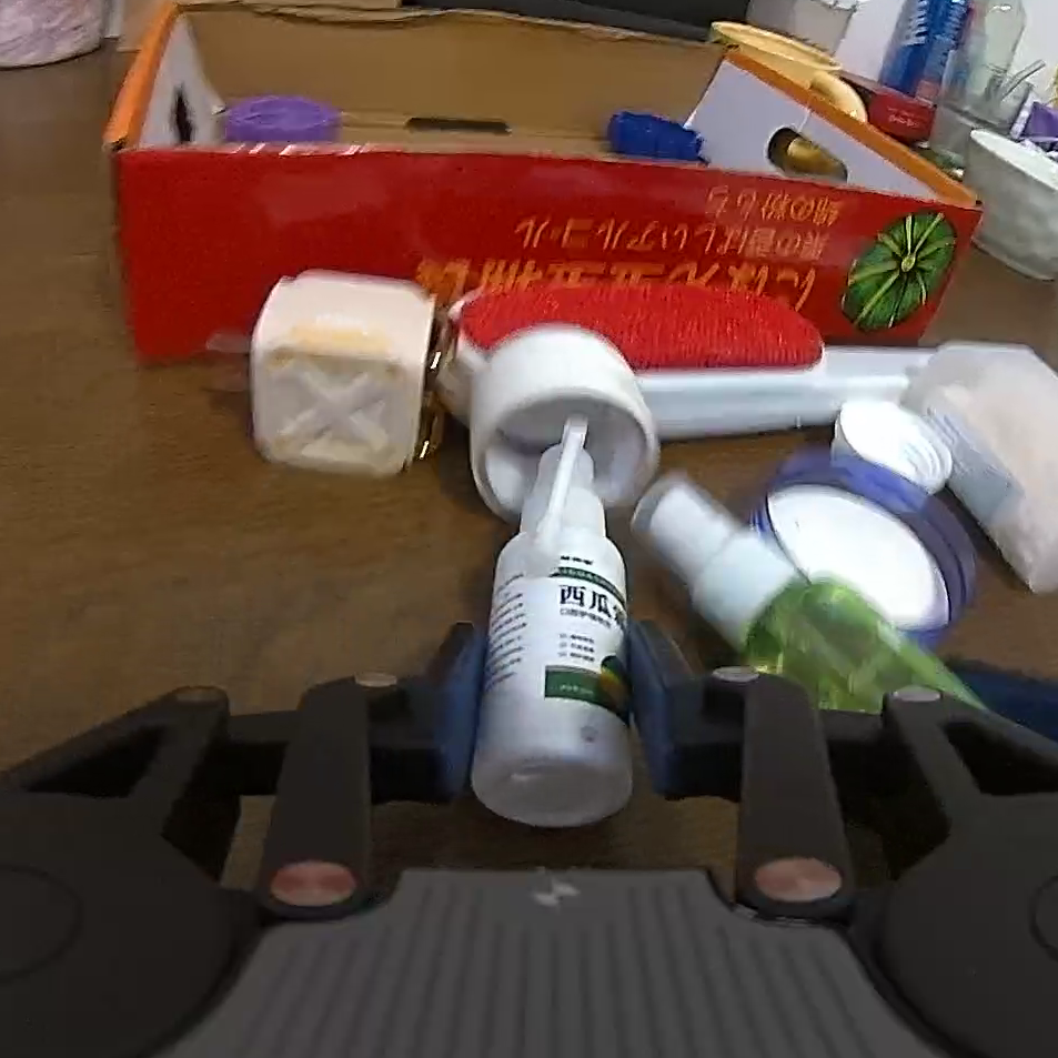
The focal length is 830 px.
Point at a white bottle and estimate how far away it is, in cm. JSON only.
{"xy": [553, 742], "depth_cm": 12.0}
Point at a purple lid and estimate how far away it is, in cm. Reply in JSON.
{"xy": [258, 120], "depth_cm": 34.6}
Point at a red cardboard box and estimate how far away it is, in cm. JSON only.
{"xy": [466, 170], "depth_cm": 22.2}
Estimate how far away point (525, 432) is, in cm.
19.8
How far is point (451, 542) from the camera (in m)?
0.202
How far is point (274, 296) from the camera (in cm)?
19.8
